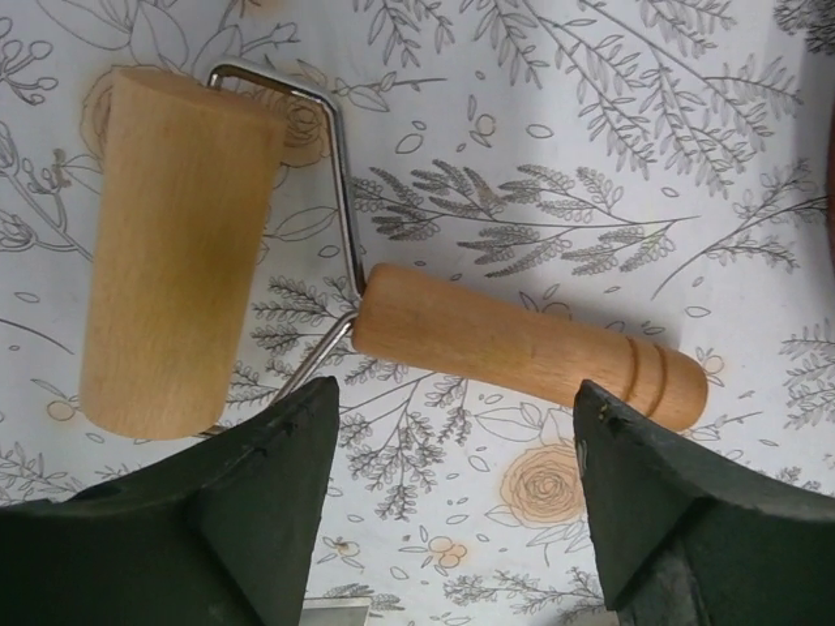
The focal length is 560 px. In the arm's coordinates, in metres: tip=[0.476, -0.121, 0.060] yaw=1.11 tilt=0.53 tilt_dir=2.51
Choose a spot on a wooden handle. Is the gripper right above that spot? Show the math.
Wooden handle: at (436, 326)
Going straight down, the gripper lands at: (447, 361)
Offset right in the image ≈ -0.004 m
Offset up in the image ≈ 0.012 m
Image right, in the arm's axes = (cos(yaw), sin(yaw)) = (cos(1.11), sin(1.11)) = (0.445, 0.896)
Image up, in the arm's axes = (-sin(yaw), cos(yaw)) = (-0.896, 0.445)
Move = offset right × image right + offset up × image up = -0.004 × (0.445, 0.896) + 0.012 × (-0.896, 0.445) = (-0.013, 0.002) m
Goal = tip + move = (0.476, -0.121) + (-0.013, 0.002) = (0.463, -0.119) m
Length of the move = √((-0.013)² + 0.002²) = 0.013 m
Lined up (within 0.02 m)? 0.013 < 0.02, so yes
